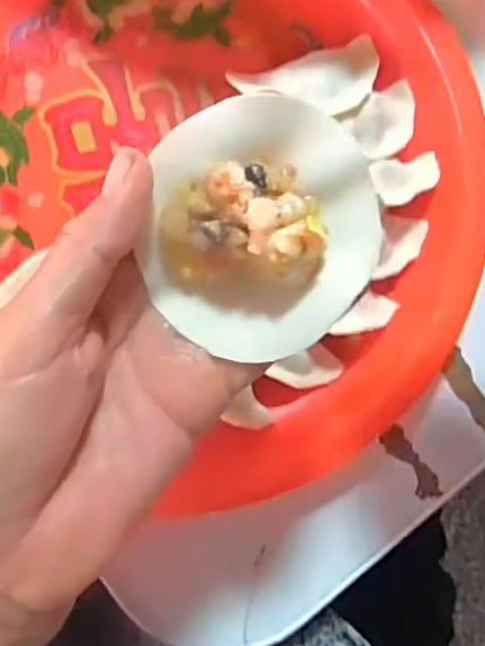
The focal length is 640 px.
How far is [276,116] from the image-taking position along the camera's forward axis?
18.8 centimetres

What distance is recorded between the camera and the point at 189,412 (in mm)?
195

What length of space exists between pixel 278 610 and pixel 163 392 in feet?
0.592

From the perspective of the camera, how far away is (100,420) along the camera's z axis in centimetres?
19.2

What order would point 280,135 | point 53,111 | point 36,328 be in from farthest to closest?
point 53,111 → point 280,135 → point 36,328

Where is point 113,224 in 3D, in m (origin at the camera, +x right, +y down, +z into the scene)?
(-0.036, -0.027, 0.172)

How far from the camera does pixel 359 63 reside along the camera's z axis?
0.310 metres

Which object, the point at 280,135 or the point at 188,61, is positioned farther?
the point at 188,61

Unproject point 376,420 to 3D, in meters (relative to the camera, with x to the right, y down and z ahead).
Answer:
(0.061, 0.044, 0.307)

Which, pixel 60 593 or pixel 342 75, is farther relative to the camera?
pixel 342 75

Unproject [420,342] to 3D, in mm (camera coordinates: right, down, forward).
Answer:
(83, 8, 308)

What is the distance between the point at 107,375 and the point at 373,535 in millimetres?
186

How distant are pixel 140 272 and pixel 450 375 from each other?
0.200 metres

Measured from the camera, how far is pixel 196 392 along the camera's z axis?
19.5 centimetres

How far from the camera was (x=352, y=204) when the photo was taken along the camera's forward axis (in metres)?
0.195

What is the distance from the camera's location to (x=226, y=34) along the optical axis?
0.315 m

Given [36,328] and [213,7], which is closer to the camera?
[36,328]

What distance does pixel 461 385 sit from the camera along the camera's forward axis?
33.6 centimetres

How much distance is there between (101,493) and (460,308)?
0.640ft

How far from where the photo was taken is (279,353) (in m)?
0.193

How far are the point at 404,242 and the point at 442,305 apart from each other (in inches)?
1.42

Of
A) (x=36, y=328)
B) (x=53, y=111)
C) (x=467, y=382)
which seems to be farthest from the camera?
(x=467, y=382)

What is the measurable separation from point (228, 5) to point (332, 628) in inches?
12.96
